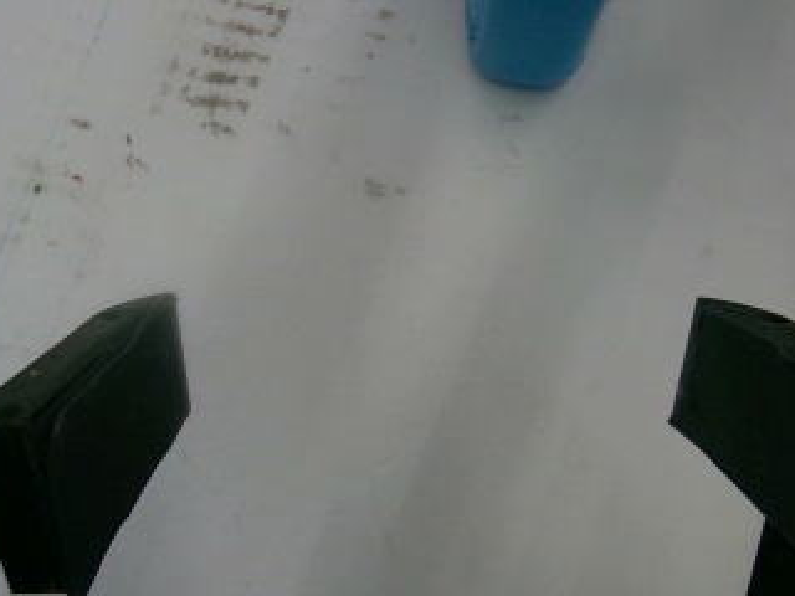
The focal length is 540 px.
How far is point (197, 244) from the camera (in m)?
0.205
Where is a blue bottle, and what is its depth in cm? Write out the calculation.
Location: (530, 33)
Endpoints: (470, 44), (585, 44)
Span in pixels = 585 − 470 = 115 px
Real span ≈ 3.9 cm
Distance from the camera = focal length × real span ÷ span in pixels = 540 × 3.9 ÷ 115 = 18.3 cm
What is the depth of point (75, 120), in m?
0.219
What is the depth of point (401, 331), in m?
0.193
